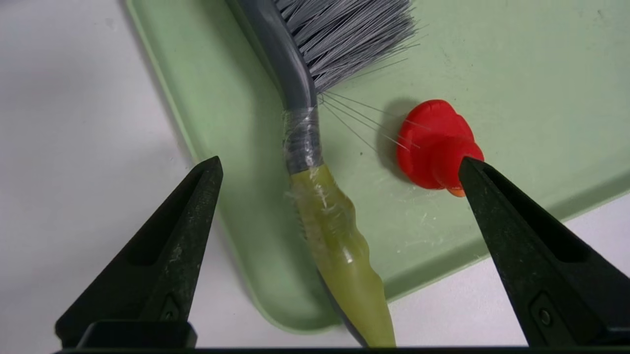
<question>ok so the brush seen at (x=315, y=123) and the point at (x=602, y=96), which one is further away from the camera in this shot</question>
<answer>the point at (x=602, y=96)</answer>
